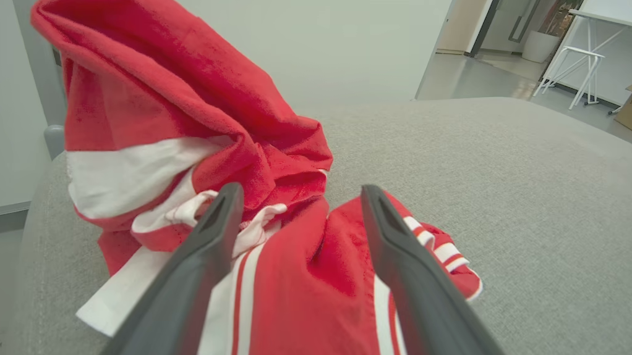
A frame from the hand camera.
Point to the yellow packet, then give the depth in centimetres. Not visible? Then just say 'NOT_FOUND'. NOT_FOUND
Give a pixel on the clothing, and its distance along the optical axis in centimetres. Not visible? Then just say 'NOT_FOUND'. (x=172, y=131), 15.0 centimetres
